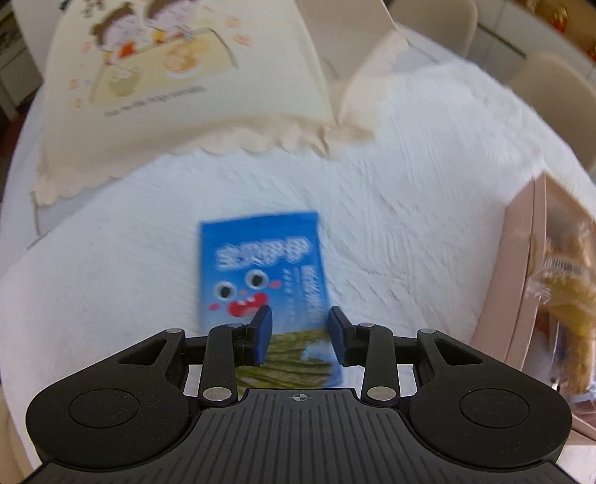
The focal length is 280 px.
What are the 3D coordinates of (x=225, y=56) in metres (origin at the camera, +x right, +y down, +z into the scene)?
(-0.068, -0.178, 0.209)

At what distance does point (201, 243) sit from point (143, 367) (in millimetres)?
138

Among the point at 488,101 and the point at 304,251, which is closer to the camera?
the point at 304,251

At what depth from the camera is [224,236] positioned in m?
0.20

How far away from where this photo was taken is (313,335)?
16.3 cm

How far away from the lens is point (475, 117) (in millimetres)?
293

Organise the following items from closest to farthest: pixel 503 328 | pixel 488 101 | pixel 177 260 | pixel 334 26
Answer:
pixel 503 328
pixel 177 260
pixel 488 101
pixel 334 26

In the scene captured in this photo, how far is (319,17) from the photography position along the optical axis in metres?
0.46

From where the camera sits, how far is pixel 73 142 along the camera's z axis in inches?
8.84

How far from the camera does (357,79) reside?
0.897ft

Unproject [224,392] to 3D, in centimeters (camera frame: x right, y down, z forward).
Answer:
(-1.8, 3.5, 6.0)

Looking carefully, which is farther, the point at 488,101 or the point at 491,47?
the point at 491,47

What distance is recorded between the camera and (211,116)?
0.24m

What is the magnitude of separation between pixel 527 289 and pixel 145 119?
14.02 inches

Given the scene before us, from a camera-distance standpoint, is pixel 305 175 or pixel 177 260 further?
pixel 305 175

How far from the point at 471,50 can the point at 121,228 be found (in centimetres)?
133.3

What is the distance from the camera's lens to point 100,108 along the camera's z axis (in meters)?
0.21

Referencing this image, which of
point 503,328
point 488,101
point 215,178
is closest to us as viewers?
point 503,328

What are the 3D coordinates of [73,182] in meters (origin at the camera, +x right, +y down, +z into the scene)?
(-0.263, -0.076, 0.240)

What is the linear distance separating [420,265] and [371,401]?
0.17 metres

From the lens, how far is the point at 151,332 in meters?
0.18

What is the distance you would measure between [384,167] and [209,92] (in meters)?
0.18

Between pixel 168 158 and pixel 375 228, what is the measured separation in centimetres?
20.5
